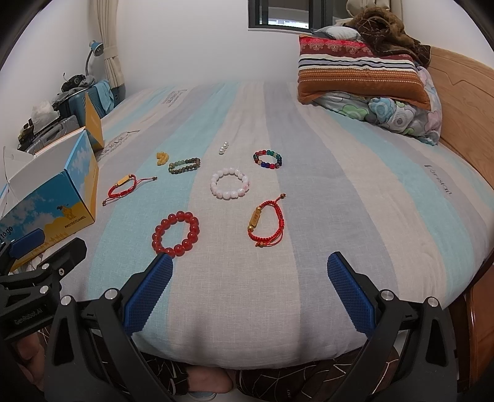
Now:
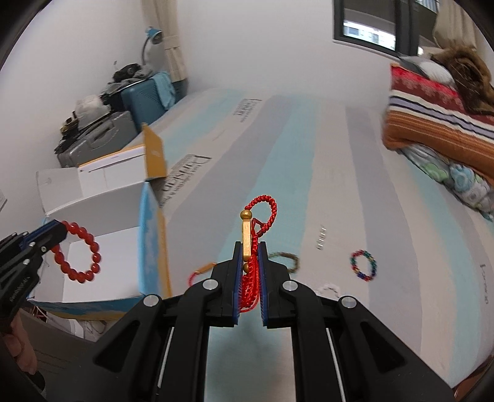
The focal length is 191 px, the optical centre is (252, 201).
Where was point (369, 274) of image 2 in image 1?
[273, 163]
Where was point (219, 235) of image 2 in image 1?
[137, 164]
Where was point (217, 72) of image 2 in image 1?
[149, 74]
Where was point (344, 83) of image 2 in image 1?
[260, 63]
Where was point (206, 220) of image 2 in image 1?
[129, 159]
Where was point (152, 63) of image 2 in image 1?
[94, 75]
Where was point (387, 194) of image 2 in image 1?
[296, 125]
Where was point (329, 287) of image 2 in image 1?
[230, 172]
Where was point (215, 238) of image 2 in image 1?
[134, 166]
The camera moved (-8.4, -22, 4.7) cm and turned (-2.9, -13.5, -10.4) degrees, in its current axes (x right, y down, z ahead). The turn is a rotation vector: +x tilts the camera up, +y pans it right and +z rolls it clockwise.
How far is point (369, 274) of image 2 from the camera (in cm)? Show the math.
In image 1: (273, 163)
Lens distortion: too large to triangulate
Depth ≈ 30.4 cm
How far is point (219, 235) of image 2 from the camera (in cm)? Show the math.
In image 1: (137, 164)
Lens distortion: too large to triangulate
Depth ≈ 38.6 cm
